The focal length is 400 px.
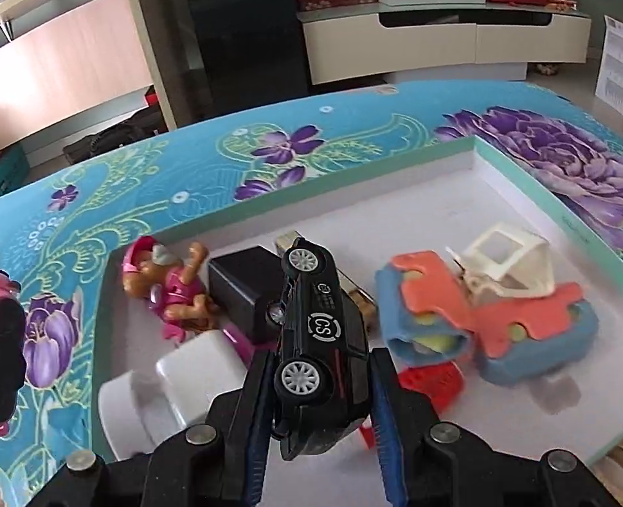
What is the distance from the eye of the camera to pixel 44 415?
193mm

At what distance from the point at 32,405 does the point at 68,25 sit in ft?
4.584

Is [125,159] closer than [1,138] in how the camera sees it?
Yes

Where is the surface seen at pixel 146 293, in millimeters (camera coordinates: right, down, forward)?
(-100, 24, 224)

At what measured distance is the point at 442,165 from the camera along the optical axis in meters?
0.289

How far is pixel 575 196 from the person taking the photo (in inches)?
10.02

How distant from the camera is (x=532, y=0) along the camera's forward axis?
1.216m

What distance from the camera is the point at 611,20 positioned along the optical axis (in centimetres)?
103.8

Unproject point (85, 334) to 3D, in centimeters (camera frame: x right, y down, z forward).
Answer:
(-15.8, 5.6, 23.9)

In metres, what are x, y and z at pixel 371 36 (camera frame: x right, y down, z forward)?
(0.201, -0.730, 1.176)

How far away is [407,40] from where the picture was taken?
3.941 ft

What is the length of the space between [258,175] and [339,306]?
23.4 cm

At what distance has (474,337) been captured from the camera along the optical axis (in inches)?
6.18

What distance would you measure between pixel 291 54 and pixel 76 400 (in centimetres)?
121.0

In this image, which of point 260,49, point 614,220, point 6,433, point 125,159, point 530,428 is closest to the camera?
point 530,428

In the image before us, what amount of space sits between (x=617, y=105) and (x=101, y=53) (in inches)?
80.58

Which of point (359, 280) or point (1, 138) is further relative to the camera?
point (1, 138)

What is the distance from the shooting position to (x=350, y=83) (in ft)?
4.613

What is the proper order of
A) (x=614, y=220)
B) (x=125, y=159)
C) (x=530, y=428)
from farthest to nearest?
1. (x=125, y=159)
2. (x=614, y=220)
3. (x=530, y=428)

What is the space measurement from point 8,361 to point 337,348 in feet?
0.352

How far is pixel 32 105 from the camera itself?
1173 mm

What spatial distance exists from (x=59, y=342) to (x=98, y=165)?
0.761 ft
